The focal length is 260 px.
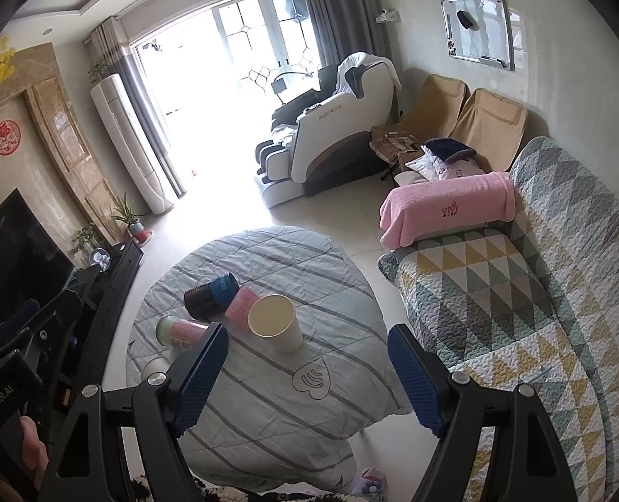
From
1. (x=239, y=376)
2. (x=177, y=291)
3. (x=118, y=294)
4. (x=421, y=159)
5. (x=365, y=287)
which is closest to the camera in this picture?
(x=239, y=376)

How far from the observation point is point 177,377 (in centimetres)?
7.4

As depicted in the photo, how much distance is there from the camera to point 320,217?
1.86m

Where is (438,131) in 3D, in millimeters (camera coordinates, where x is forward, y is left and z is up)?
(1510, -915, 860)

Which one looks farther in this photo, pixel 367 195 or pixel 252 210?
pixel 252 210

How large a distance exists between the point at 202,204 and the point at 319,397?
2.48 m

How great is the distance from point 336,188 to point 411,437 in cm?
184.9

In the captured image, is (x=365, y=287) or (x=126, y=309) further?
(x=126, y=309)

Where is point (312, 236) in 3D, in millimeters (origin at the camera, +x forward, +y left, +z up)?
(601, -7, 35)

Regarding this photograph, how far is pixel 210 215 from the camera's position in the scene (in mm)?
2230

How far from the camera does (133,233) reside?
209.4 centimetres

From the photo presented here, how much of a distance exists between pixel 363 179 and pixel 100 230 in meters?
2.42

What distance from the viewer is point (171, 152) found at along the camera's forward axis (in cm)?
251.4

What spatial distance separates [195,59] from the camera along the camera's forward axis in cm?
217.2

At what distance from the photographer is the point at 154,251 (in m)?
2.04

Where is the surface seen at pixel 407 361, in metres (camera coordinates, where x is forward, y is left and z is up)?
(0.093, -0.041, -0.045)

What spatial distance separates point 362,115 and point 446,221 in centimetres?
124.3

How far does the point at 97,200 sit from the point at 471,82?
309.4 centimetres

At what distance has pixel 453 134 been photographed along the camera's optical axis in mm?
1280

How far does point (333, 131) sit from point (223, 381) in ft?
5.73

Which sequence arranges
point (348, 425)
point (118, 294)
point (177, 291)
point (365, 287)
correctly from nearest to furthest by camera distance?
1. point (348, 425)
2. point (365, 287)
3. point (177, 291)
4. point (118, 294)

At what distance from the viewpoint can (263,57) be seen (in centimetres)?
213.3
